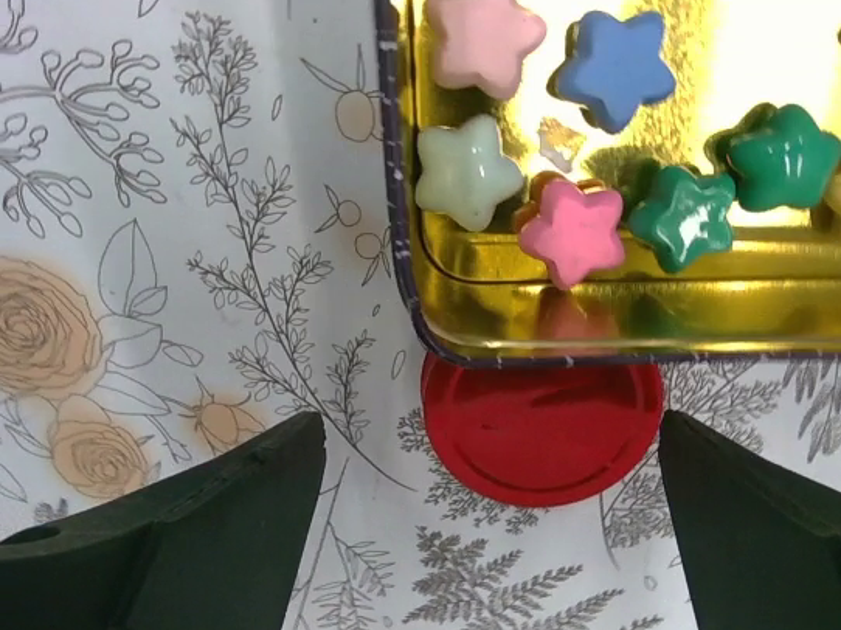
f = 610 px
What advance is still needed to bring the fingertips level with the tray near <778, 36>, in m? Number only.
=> 0.058
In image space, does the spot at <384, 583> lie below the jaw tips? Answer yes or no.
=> Yes.
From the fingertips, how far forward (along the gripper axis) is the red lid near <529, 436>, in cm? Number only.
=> 0.7
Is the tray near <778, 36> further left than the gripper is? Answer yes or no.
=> No.
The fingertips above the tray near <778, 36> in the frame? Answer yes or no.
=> No.
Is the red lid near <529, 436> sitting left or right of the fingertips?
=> right
